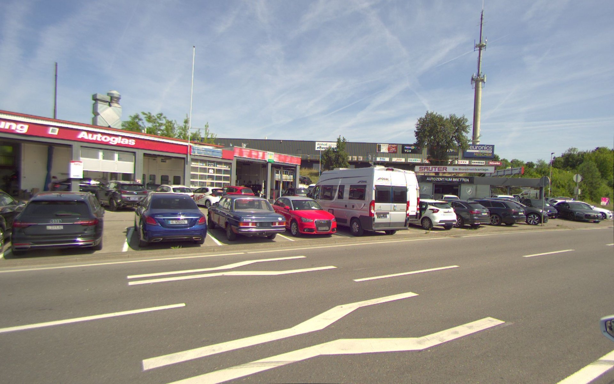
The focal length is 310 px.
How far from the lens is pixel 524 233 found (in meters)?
13.8

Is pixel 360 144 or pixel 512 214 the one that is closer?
pixel 512 214

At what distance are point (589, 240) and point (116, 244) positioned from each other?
53.1 ft

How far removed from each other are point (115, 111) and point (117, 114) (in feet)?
1.02

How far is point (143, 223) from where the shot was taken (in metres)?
8.26

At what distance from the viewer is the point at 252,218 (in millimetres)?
9778

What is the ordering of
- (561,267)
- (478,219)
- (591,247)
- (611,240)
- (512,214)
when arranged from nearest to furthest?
(561,267), (591,247), (611,240), (478,219), (512,214)

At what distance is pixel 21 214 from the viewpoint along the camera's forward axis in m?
6.97

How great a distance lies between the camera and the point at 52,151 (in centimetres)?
2338

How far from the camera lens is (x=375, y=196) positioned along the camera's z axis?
12015 millimetres

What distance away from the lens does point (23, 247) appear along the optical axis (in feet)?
24.6

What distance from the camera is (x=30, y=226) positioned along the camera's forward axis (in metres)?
7.03

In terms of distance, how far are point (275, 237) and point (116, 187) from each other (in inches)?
454

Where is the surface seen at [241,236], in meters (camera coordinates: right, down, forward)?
(-2.31, 1.38, 10.72)

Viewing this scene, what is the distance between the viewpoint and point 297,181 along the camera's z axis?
120 ft

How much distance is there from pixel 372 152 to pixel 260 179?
4590 centimetres

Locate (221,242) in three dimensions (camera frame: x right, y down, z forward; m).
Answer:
(-2.53, 1.33, 9.02)

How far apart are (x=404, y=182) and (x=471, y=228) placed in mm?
4629

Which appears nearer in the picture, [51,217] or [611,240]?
[51,217]

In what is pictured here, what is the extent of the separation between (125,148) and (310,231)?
1660cm

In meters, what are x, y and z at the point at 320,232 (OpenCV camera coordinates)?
(0.43, 1.44, 12.50)

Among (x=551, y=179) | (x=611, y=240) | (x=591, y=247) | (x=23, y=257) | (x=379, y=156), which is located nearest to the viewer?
(x=23, y=257)

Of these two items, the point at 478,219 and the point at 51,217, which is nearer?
the point at 51,217
